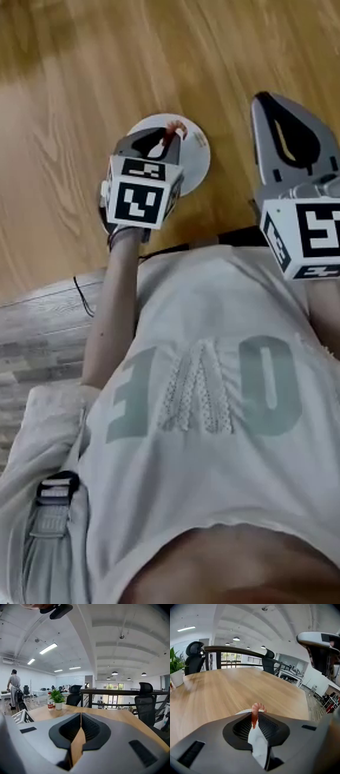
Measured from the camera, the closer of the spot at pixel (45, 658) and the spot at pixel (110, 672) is the spot at pixel (45, 658).
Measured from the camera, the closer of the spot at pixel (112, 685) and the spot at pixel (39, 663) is the spot at pixel (39, 663).
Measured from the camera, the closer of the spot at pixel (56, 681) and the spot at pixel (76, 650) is the spot at pixel (76, 650).
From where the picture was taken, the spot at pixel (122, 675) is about five hundred seventy-seven centimetres away.
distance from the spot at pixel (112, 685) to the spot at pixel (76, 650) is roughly six hundred eleven centimetres
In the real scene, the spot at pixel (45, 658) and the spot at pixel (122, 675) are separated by eight hundred ninety-seven centimetres, point to point.
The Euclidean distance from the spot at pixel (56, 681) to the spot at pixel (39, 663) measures two hundred eighty-eight centimetres.
